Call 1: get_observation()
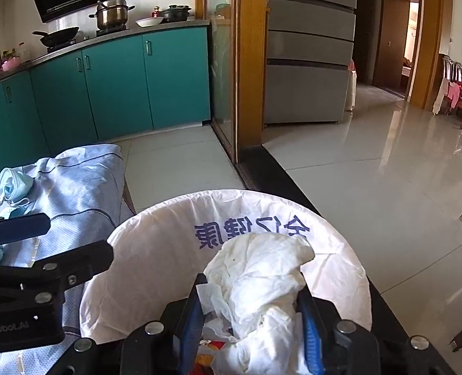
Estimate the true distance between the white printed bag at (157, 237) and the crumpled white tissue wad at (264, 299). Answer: 0.244 m.
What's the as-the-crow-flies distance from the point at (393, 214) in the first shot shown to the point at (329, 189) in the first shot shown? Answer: 0.347 m.
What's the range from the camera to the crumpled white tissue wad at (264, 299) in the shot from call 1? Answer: 0.092 m.
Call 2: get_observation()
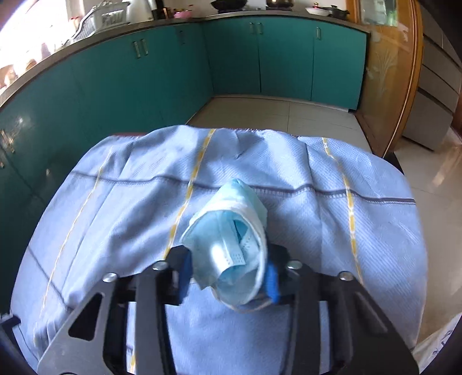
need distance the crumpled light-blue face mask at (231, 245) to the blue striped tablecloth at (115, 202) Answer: 0.158 m.
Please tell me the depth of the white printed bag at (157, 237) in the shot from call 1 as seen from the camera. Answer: 0.310 m.
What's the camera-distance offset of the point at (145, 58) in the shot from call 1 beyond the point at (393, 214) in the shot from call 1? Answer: 0.439 m.
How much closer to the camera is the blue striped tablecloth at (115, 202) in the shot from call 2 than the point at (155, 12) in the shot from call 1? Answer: 1.431 m.
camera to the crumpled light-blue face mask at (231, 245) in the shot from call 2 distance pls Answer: 0.096 m.
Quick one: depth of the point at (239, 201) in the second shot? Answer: 0.110 m.
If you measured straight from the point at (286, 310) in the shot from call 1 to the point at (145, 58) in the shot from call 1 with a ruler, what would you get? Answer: 1.749 m.
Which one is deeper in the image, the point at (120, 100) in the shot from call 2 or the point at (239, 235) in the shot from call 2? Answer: The point at (120, 100) in the shot from call 2.
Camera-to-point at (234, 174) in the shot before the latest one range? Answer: 1.296 m.
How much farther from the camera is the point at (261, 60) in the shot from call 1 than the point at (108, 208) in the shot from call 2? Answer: 1.072 m.
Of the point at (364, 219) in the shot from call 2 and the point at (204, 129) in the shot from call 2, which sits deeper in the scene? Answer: The point at (204, 129) in the shot from call 2.
